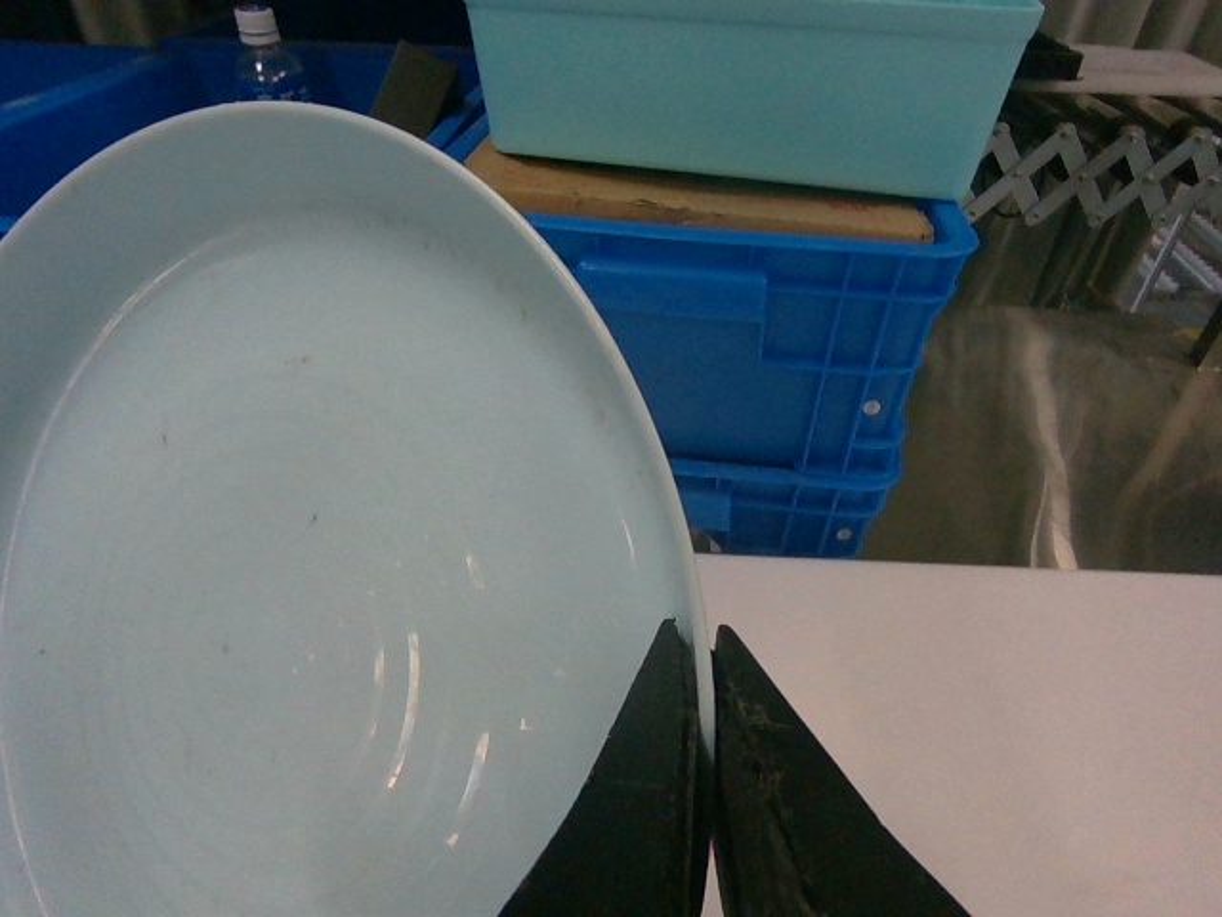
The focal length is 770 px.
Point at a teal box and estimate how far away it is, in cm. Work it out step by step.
Pixel: (745, 86)
Edge pixels: (487, 100), (1003, 100)
Size in pixels = 1003 - 487 = 516 px
True size ≈ 29.6 cm
Distance = focal length × true size / size in pixels = 770 × 29.6 / 516 = 44.2 cm
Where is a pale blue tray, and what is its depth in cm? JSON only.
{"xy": [325, 556], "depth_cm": 12.9}
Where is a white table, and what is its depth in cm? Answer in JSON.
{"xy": [995, 707], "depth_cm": 43.6}
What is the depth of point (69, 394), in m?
0.15
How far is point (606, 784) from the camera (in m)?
0.07
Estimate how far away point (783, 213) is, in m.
0.45
